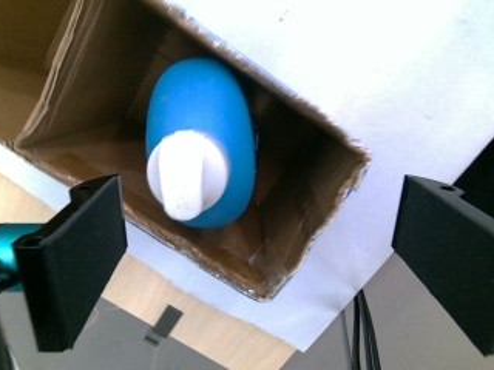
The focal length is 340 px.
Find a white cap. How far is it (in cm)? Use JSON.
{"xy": [201, 145], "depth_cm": 12.6}
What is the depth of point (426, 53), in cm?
28.9
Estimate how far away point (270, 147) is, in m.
0.319
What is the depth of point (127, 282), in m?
0.377
